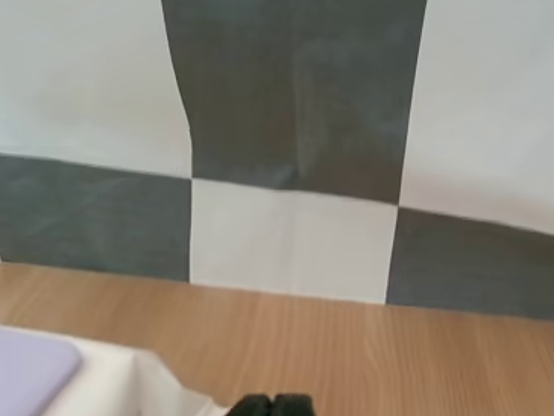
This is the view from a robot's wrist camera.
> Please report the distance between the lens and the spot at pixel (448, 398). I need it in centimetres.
Estimated at 35 centimetres.
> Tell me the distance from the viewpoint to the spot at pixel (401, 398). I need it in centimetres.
Maybe 35 centimetres.
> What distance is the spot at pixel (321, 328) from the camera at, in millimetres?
Depth: 419 millimetres.
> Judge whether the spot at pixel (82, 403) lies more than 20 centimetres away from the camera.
yes
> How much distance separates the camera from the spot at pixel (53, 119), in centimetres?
Looks like 45 centimetres.
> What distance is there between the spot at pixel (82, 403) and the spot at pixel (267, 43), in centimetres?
That's roughly 23 centimetres.
